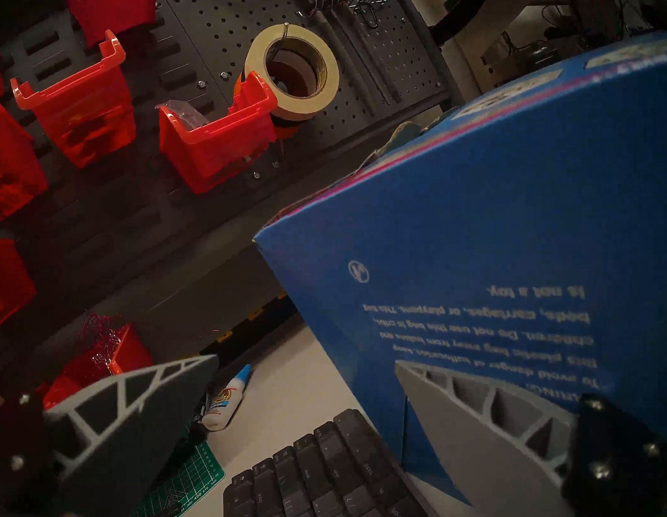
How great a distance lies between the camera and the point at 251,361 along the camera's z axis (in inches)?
18.27

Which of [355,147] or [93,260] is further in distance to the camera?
[355,147]

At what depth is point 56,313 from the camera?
32.1cm

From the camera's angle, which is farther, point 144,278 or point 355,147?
point 355,147

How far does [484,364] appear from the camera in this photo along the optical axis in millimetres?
86

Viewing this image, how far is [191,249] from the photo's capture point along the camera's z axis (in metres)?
0.408

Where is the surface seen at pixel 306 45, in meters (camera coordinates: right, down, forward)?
(-0.031, -0.266, 0.366)

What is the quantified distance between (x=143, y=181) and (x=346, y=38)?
1.368ft

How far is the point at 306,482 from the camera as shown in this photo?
19.0cm

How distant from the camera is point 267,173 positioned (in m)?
0.462

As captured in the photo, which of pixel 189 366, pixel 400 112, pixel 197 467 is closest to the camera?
pixel 189 366

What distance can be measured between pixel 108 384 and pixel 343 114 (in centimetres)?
54.1

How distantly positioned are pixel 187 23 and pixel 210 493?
0.601 meters

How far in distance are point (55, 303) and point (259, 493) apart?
0.339 m

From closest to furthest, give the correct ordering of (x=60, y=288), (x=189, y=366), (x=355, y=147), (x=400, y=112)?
1. (x=189, y=366)
2. (x=60, y=288)
3. (x=355, y=147)
4. (x=400, y=112)

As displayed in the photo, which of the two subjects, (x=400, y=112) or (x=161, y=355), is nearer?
(x=161, y=355)

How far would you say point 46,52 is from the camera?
307 mm

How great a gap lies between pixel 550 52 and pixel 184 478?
0.712m

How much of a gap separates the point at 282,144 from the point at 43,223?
34.5cm

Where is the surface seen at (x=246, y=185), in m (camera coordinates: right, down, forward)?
(-0.125, -0.108, 0.447)

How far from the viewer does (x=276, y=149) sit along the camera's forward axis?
0.469 m

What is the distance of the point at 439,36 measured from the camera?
630 millimetres

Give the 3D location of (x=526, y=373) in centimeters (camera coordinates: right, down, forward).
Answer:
(5.1, 3.0, 7.6)
